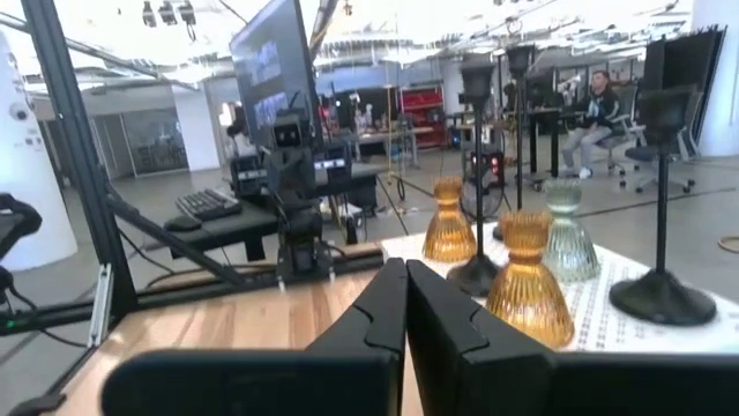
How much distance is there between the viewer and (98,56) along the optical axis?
13.999 feet

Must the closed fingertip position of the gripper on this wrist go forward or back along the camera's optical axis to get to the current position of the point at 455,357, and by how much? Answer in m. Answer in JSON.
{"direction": "back", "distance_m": 0.048}

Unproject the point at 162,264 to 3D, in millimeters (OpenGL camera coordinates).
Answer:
(-476, -121, -851)

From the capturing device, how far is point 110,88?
4.359 m

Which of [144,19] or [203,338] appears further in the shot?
[144,19]

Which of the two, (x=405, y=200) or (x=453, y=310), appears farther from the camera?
(x=405, y=200)

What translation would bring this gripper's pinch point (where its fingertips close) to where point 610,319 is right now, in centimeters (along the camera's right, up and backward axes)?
(17.9, -6.7, -18.5)

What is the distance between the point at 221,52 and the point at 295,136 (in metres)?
4.667

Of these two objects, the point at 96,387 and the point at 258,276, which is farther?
the point at 258,276

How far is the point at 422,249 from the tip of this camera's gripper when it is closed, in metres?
0.378

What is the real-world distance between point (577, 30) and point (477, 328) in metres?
5.973

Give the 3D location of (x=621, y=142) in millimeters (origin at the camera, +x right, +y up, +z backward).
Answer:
(2931, 797, -4341)

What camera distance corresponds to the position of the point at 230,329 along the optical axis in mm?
631

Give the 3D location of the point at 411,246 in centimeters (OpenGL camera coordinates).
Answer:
(5.4, -4.7, -49.6)

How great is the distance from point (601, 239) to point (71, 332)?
2.963 metres

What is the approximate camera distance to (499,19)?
5.036 meters

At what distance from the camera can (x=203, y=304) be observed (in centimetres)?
73.3

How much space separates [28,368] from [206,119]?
4.514 metres

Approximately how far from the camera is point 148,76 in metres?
4.392

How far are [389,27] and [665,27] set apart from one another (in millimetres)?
3455

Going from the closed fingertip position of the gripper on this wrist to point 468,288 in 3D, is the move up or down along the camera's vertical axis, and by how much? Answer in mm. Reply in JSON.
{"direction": "down", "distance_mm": 54}

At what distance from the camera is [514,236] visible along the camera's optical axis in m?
0.276

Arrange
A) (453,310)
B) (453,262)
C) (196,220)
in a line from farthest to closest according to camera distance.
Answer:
(196,220) > (453,262) > (453,310)

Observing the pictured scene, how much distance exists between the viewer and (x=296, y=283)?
77.9cm

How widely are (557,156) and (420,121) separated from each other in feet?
5.911

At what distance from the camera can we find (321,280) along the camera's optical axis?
0.785 metres

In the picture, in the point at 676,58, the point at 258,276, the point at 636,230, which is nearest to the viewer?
the point at 258,276
